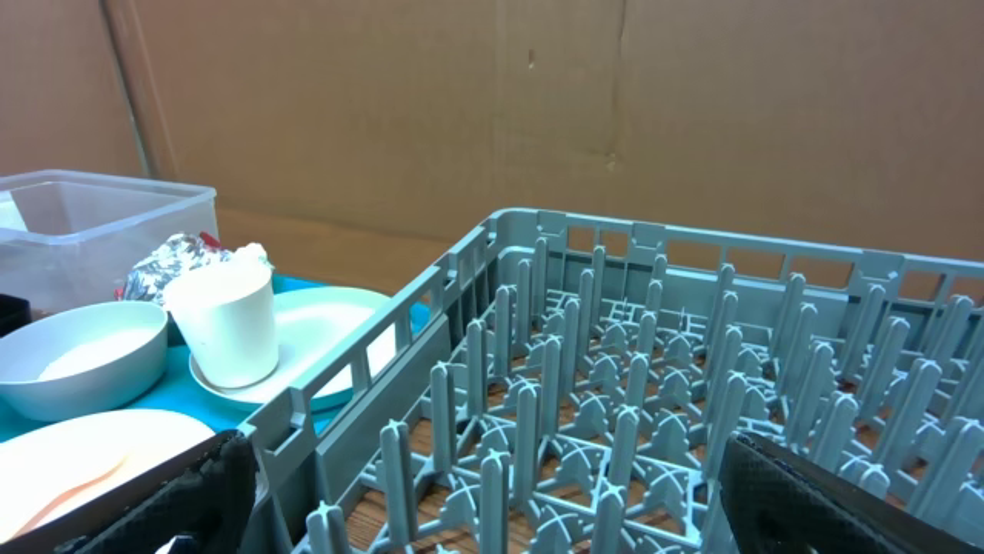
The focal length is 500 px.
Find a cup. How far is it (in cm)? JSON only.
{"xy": [217, 297], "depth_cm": 36.3}
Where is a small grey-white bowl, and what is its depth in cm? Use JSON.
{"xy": [103, 339], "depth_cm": 43.8}
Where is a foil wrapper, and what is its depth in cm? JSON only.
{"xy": [186, 253], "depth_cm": 46.8}
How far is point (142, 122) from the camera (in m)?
0.929
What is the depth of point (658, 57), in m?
0.519
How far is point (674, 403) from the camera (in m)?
0.376
